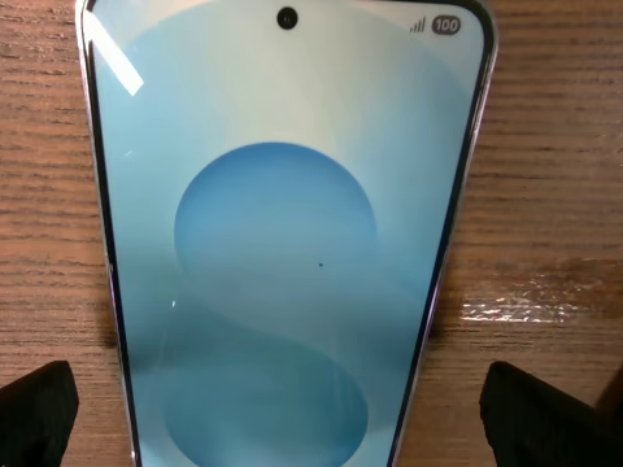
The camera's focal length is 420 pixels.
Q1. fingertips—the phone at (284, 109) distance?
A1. I'd put it at 5.9 centimeters.

